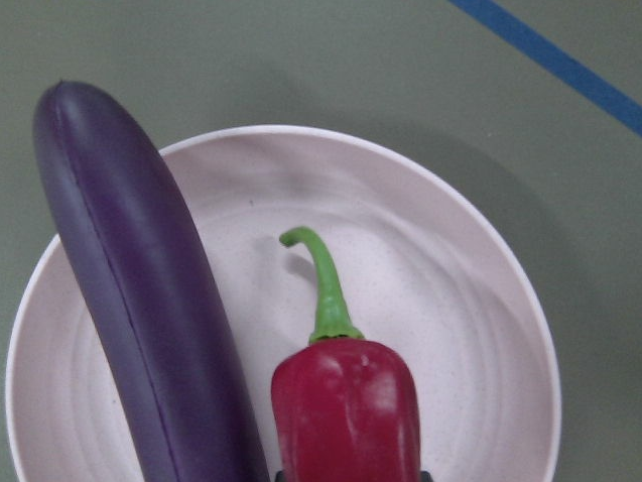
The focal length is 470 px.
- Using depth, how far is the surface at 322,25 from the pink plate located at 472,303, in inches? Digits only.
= 5.1
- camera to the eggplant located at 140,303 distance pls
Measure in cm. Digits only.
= 11.9
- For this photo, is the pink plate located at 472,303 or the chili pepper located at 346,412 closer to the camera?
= chili pepper
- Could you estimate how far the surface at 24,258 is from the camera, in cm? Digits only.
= 20.7
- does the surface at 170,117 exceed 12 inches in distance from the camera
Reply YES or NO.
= NO
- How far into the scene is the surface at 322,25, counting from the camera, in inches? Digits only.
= 7.8
